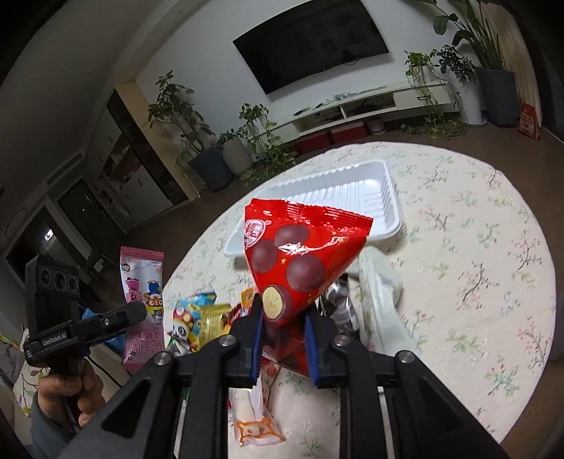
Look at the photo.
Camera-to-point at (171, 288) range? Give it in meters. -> 0.41m
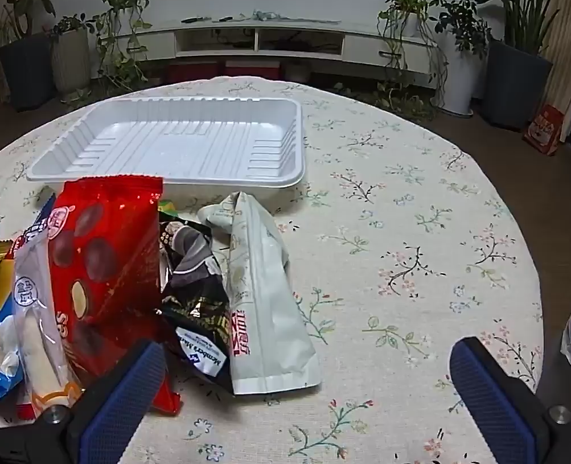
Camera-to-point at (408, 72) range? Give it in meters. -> 1.86m
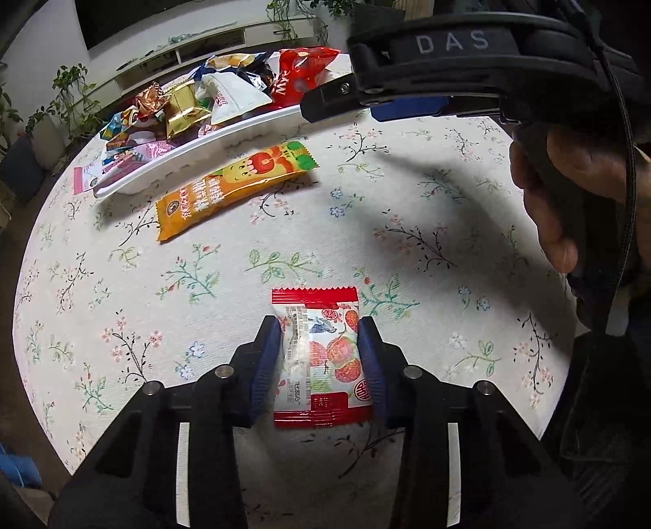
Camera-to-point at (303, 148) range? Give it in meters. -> 0.17m
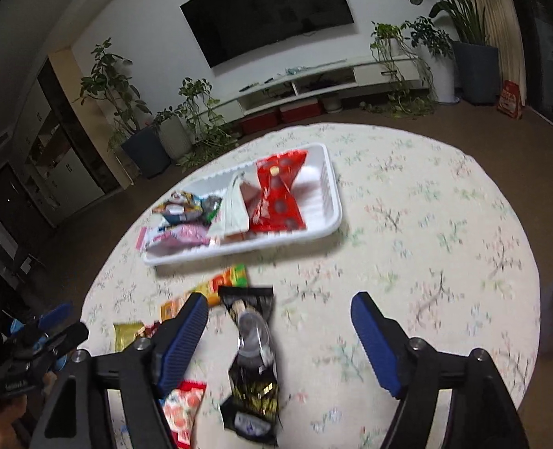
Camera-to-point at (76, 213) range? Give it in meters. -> 3.24m
